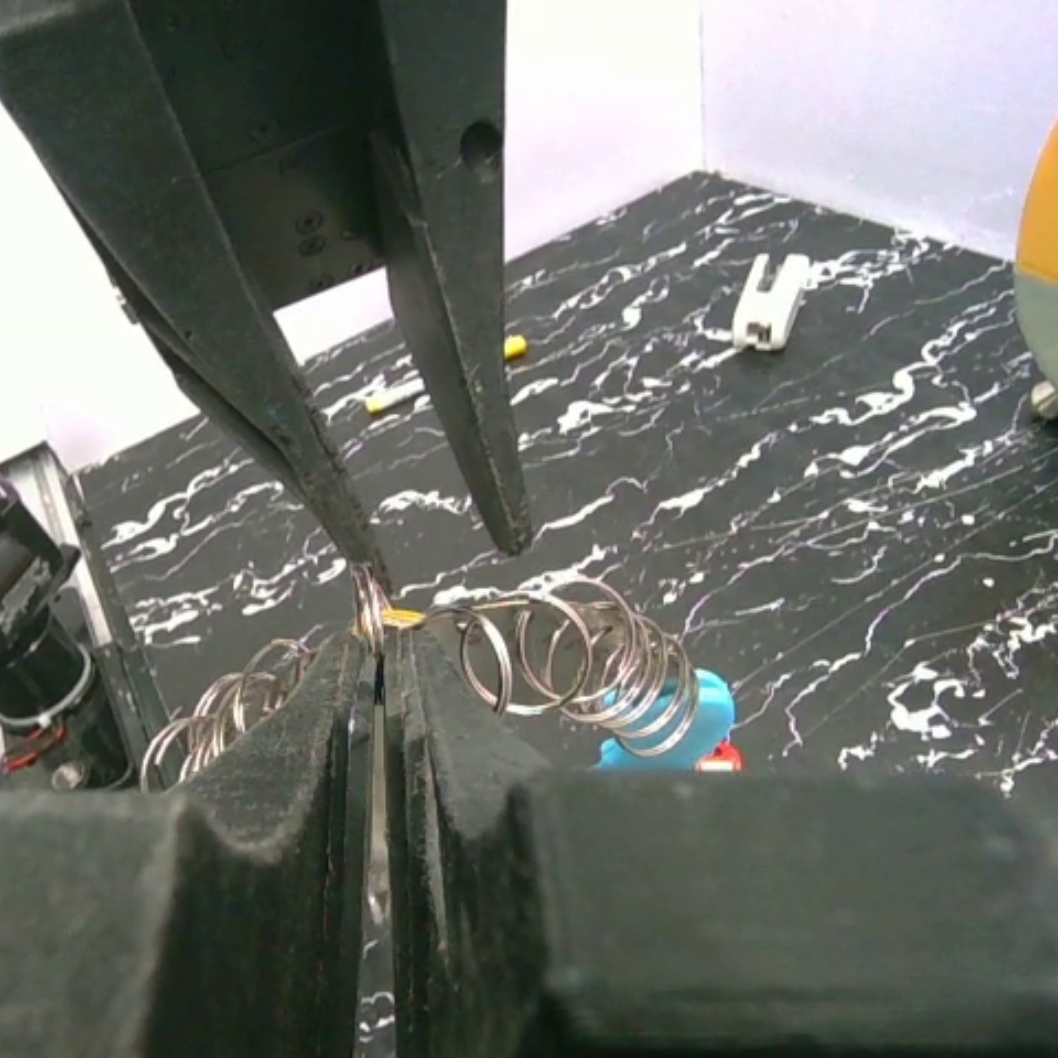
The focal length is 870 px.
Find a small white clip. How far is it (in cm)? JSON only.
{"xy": [772, 303], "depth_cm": 63.9}
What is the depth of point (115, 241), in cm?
13.4
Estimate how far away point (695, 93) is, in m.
0.877
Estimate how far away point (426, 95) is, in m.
0.136
